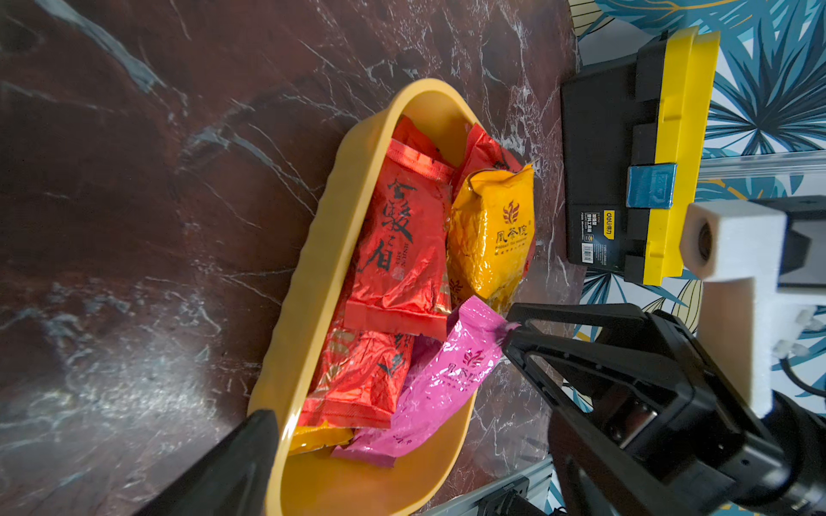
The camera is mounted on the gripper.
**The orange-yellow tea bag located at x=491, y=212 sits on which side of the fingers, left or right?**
right

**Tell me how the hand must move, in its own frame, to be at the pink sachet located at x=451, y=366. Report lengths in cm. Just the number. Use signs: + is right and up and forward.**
(2.4, -4.3, 6.3)

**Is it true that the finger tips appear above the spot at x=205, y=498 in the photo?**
yes

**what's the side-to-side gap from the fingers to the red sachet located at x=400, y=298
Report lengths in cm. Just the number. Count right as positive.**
-0.5

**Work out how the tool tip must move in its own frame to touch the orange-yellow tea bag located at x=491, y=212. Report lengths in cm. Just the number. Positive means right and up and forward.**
(4.4, 3.7, 8.9)

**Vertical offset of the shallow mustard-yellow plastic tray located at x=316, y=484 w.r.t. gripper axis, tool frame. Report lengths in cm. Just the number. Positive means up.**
-10.6

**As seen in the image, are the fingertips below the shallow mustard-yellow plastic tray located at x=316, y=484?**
no

